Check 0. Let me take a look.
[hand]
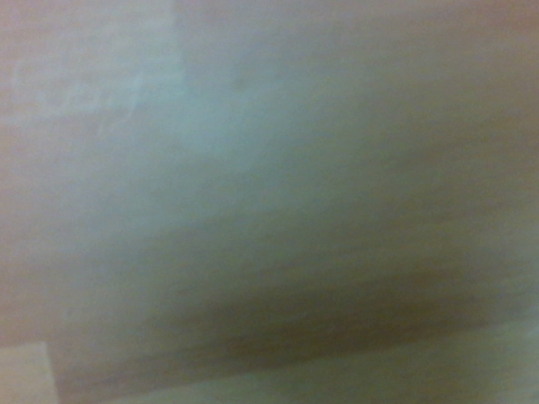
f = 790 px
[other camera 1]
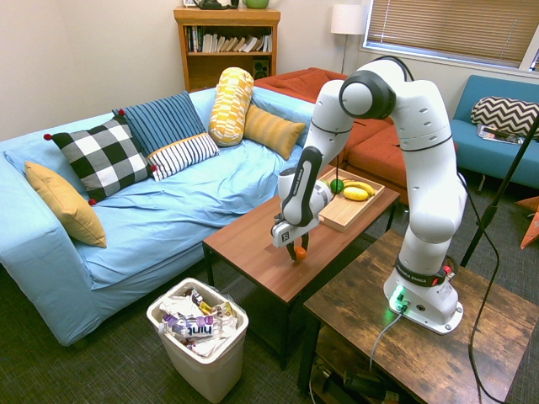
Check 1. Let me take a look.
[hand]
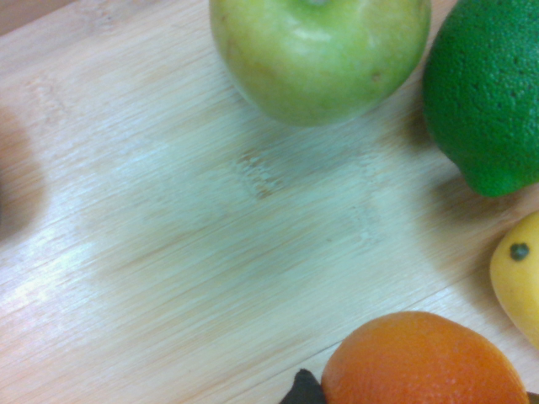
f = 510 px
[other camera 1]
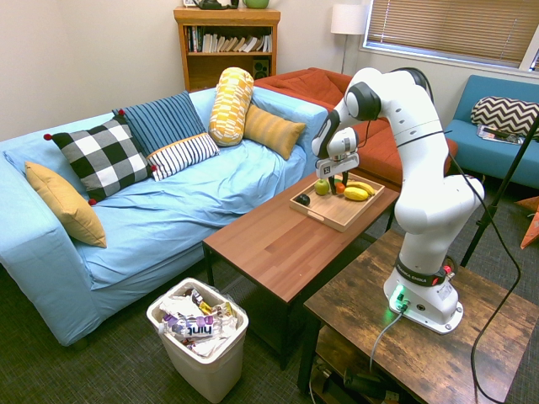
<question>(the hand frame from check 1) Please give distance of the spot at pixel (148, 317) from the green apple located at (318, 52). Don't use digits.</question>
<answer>Five inches.</answer>
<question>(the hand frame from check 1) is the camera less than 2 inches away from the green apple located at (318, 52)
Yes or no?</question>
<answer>No.</answer>
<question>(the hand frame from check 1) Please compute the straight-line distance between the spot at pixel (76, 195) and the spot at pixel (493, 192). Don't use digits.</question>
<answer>Six inches.</answer>
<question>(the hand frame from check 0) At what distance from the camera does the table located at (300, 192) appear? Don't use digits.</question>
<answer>Six inches.</answer>
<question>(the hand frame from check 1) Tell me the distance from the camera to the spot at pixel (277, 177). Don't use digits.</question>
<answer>Nine inches.</answer>
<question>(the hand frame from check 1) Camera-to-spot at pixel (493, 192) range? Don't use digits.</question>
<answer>Seven inches.</answer>
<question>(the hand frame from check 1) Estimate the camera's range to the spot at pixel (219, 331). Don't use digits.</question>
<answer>Nine inches.</answer>
